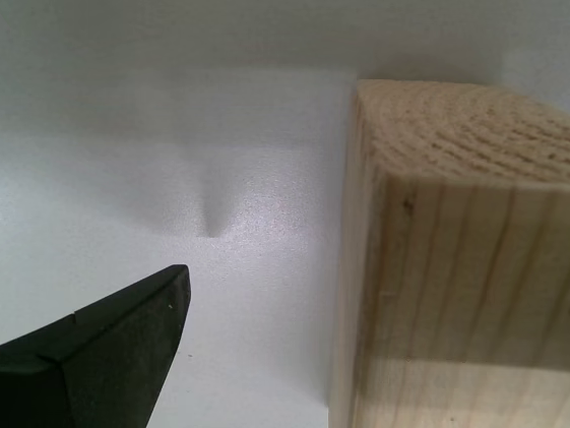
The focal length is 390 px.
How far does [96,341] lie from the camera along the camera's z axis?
0.069 m

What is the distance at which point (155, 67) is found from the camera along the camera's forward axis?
0.331 feet

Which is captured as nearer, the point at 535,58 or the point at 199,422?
the point at 535,58

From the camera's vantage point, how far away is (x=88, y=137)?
11.2cm

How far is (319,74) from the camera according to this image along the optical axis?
0.098 meters

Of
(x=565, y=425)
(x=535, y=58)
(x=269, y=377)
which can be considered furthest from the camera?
(x=269, y=377)

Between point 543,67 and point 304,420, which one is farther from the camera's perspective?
point 304,420

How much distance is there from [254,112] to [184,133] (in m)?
0.021

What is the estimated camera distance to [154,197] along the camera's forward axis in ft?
0.391

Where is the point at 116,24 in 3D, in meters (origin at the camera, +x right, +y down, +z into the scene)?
(-0.041, -0.046, 0.097)

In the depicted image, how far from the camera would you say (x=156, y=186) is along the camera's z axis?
118mm

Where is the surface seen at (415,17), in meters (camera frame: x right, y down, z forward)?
(0.031, -0.046, 0.090)

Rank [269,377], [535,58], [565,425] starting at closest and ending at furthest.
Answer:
[565,425]
[535,58]
[269,377]

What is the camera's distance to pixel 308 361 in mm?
148

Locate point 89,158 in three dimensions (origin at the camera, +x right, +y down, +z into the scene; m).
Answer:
(-0.056, -0.016, 0.115)

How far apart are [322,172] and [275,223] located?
22 mm

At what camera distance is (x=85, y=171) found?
0.117 meters

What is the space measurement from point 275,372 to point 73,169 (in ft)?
0.334

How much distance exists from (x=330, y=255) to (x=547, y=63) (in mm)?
77

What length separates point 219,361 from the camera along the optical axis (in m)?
0.152

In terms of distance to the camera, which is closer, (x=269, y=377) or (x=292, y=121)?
(x=292, y=121)

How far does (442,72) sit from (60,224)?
0.398ft

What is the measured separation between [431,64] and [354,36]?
2.0cm
